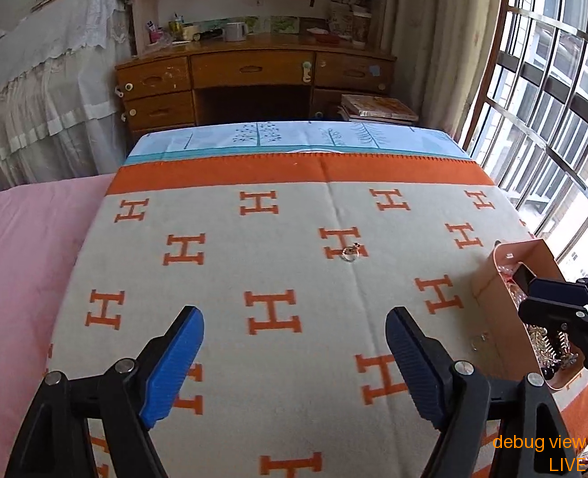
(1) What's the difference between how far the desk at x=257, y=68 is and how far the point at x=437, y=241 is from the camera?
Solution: My estimate is 62.6 centimetres.
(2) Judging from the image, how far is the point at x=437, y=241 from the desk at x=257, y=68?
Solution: They're about 97.1 centimetres apart.
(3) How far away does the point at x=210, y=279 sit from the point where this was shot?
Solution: 26.2 centimetres, roughly.
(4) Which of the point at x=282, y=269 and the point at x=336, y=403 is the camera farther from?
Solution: The point at x=282, y=269, by depth.
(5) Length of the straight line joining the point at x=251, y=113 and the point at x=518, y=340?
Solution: It comes to 133.0 centimetres.
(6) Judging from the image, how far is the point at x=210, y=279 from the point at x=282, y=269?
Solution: 7.2 centimetres or so.
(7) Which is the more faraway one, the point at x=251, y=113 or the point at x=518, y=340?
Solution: That would be the point at x=251, y=113.
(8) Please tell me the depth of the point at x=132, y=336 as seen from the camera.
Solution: Estimated at 21.3 centimetres.
